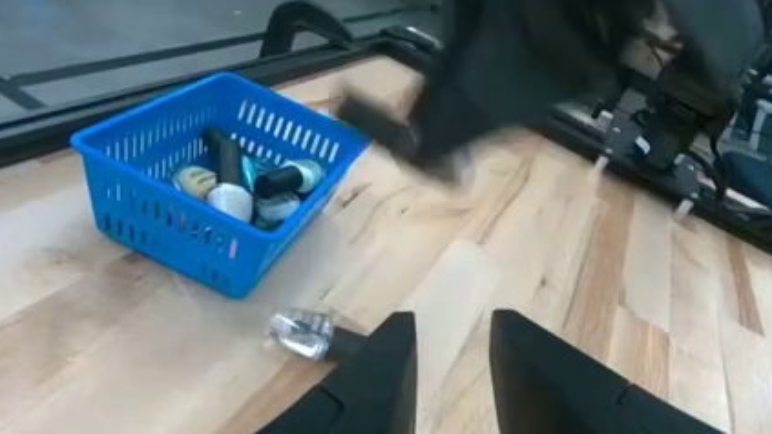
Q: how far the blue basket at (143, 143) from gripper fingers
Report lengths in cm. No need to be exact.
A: 29 cm.
